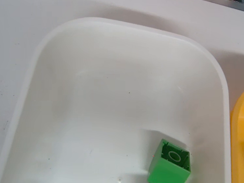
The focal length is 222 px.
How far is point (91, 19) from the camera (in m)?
0.192
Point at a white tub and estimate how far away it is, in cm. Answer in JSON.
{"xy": [130, 29], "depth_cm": 19.9}
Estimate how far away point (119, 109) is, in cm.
23.5
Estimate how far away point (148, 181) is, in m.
0.218
